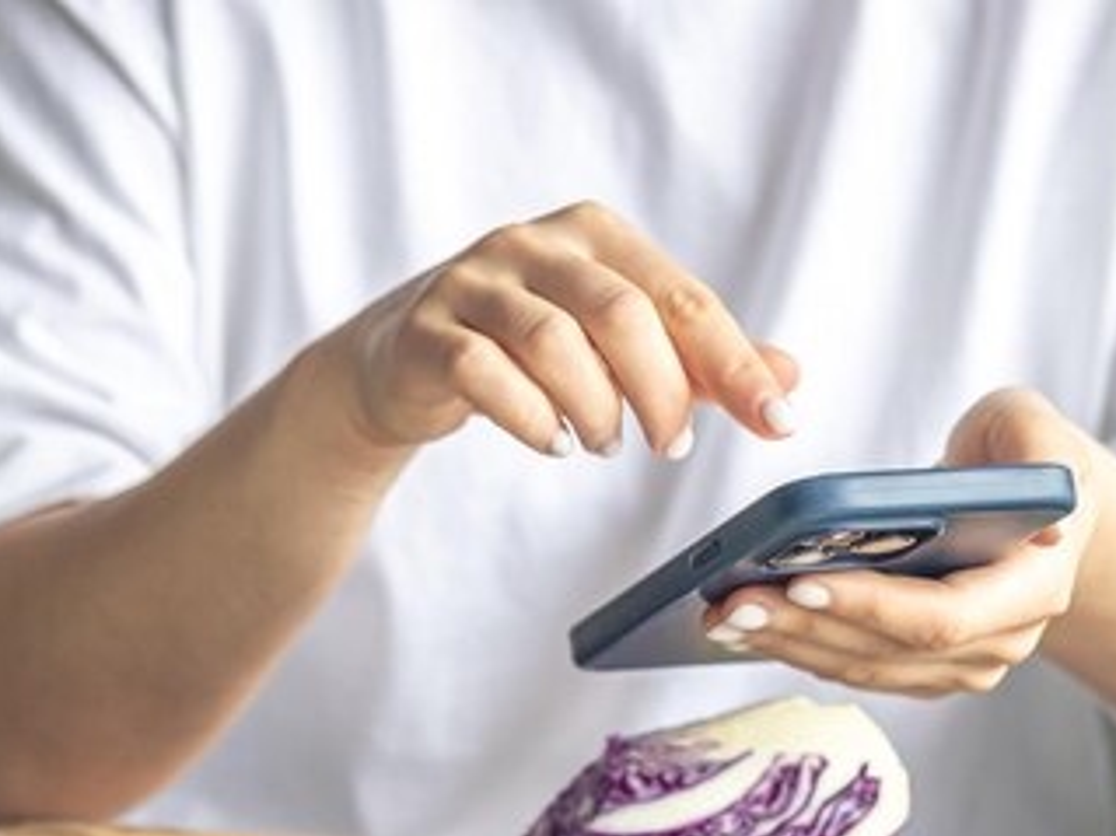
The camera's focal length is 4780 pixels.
how long the smartphone at column 823, row 547 is? Report lengths in feet.
=> 0.5 ft.
